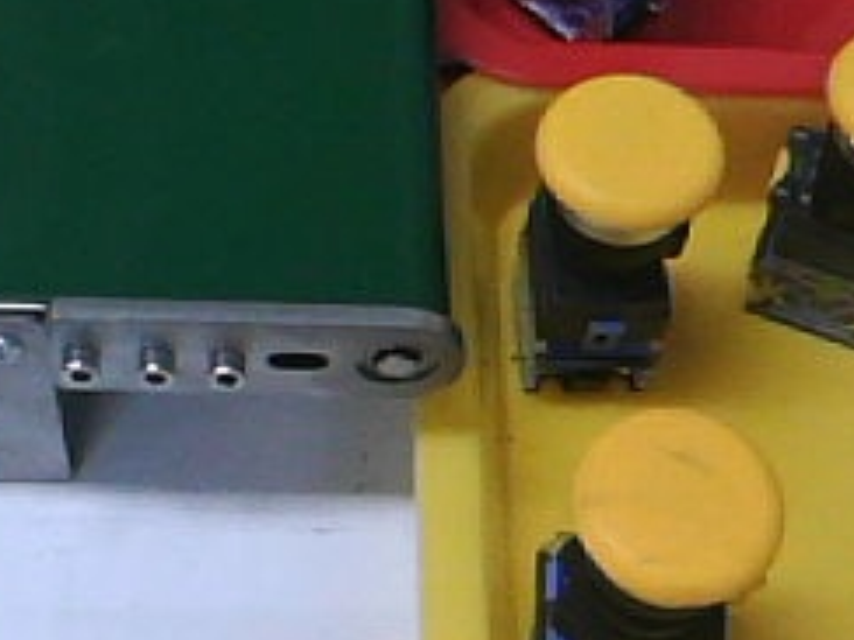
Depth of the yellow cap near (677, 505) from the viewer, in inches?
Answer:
11.9 in
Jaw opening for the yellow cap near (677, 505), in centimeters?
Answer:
3.6 cm
